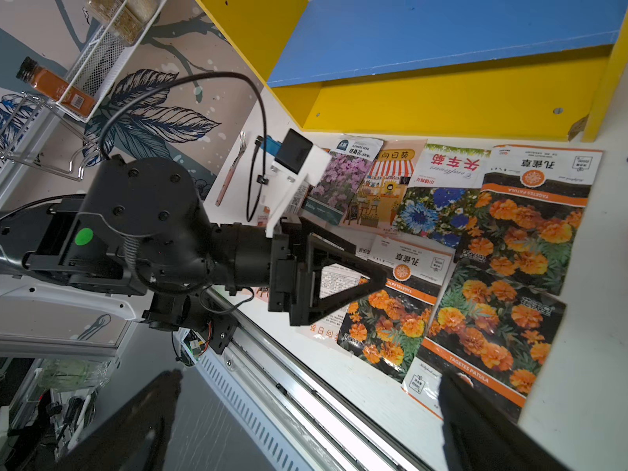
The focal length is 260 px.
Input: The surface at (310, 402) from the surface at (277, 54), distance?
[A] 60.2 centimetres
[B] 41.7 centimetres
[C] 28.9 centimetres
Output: [A] 60.2 centimetres
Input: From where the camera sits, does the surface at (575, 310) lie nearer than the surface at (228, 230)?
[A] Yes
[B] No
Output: [B] No
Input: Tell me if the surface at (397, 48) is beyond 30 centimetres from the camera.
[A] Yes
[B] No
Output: [A] Yes
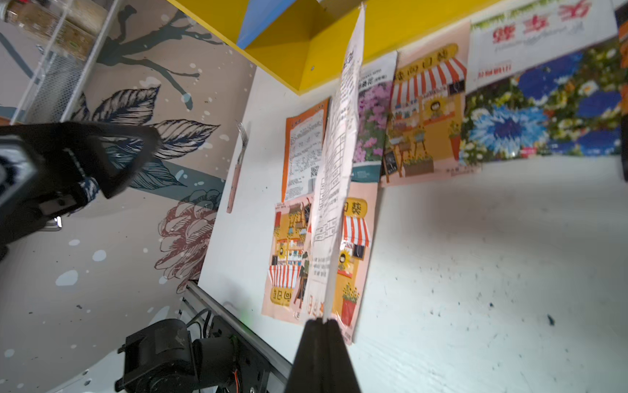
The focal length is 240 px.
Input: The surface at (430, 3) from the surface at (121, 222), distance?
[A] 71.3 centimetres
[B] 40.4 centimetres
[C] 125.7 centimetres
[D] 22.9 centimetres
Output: [A] 71.3 centimetres
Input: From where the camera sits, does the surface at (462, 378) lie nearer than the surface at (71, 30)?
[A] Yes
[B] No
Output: [A] Yes
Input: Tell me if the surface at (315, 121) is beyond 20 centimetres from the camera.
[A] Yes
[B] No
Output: [A] Yes
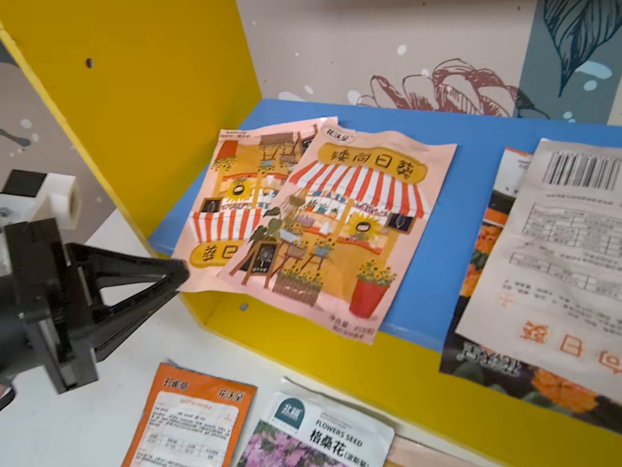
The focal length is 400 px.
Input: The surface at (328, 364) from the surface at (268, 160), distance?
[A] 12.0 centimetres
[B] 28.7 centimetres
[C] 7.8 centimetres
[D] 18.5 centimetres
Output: [D] 18.5 centimetres
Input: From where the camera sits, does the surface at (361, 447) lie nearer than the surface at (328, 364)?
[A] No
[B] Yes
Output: [B] Yes
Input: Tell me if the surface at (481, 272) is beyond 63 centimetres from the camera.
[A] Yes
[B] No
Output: [B] No
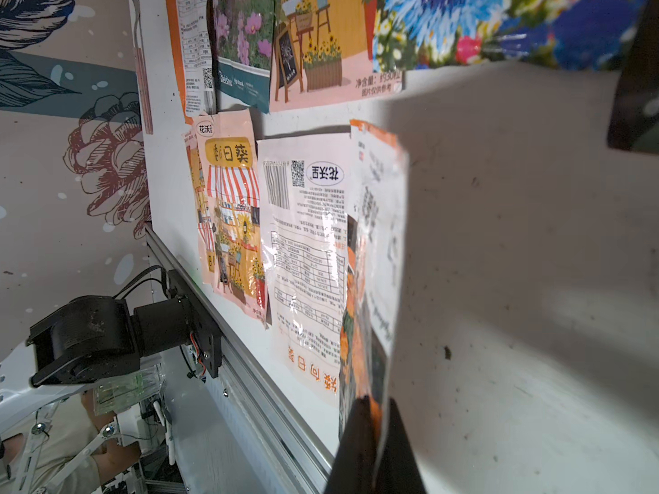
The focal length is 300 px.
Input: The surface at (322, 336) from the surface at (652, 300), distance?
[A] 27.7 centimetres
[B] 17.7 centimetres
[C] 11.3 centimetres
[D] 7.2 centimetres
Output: [B] 17.7 centimetres
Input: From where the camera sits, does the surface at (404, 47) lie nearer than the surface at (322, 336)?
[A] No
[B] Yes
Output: [B] Yes
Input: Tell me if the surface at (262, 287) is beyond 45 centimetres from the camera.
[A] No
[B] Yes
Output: [A] No
